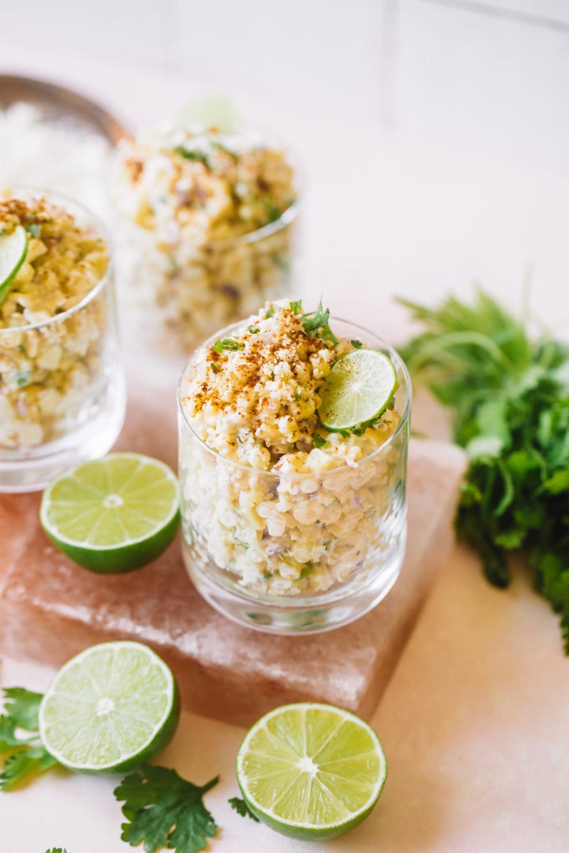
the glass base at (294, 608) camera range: 0.51 metres
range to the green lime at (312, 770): 0.50 metres
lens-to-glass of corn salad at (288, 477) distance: 0.47 metres
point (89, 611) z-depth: 0.55 metres
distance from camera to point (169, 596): 0.55 metres
